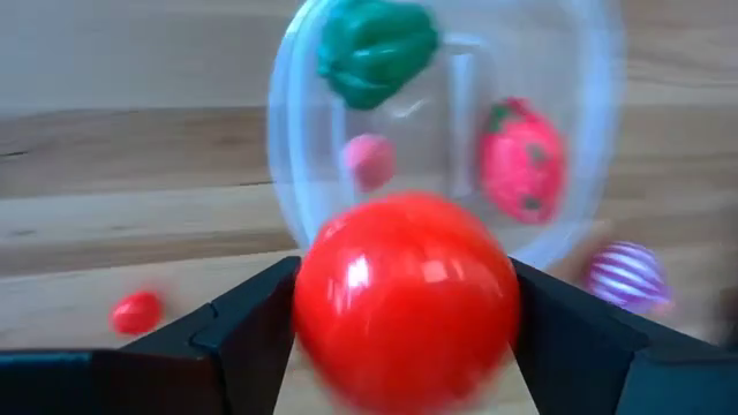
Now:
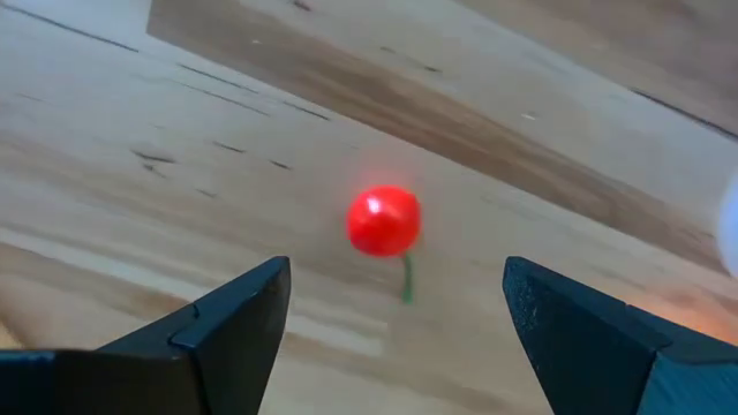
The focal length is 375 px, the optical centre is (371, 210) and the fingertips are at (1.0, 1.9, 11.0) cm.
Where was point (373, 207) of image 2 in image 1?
[123, 309]
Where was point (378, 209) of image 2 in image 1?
[130, 310]
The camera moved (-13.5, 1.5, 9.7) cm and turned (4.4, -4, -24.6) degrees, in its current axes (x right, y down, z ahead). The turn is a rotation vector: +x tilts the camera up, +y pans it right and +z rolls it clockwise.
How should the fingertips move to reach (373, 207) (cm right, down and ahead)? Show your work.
Same point in image 1: (123, 309)
Lens distortion: small
Corrected for the turn = (123, 309) rotated by (-4.4, 4, 24.6) degrees = (132, 230)
Disparity in x = 132 − 373 = -241 px
Pixels from centre = 132 − 371 = -239 px
Depth = (focal length × move right − pixels from centre × move ahead) ÷ disparity = (375 × (-13.5) − (-239) × 9.7) ÷ (-241) = (-5062.5 − (-2318.3)) ÷ (-241) = -2744.2 ÷ (-241) = 11.4 cm
Right of the camera = (x − centre x) × depth ÷ focal length = (373 − 371) × 11.4 ÷ 375 = 0.1 cm
Down from the camera = (y − centre y) × depth ÷ focal length = (207 − 210) × 11.4 ÷ 375 = -0.1 cm
Offset = (right, down, depth) − fingertips = (0.1, -0.1, 11.4) − (1.0, 1.9, 11.0) = (-0.9, -2.0, 0.4) cm
Between the fingers? maybe
